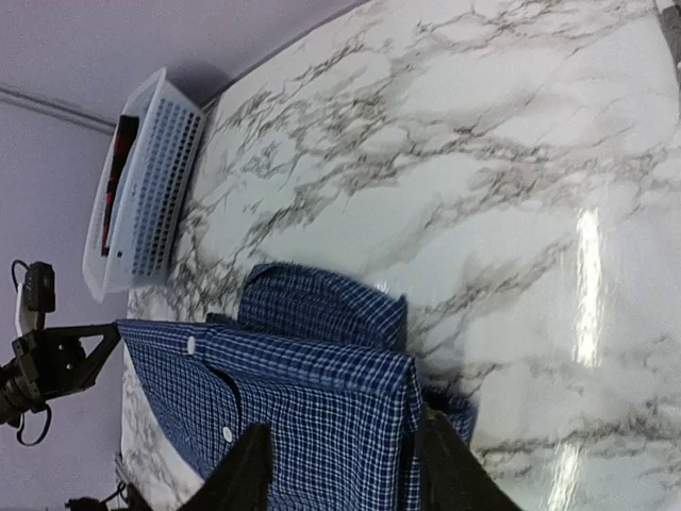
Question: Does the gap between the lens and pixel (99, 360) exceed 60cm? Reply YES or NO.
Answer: NO

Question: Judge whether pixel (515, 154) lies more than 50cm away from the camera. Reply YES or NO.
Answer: NO

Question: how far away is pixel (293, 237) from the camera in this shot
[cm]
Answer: 33.0cm

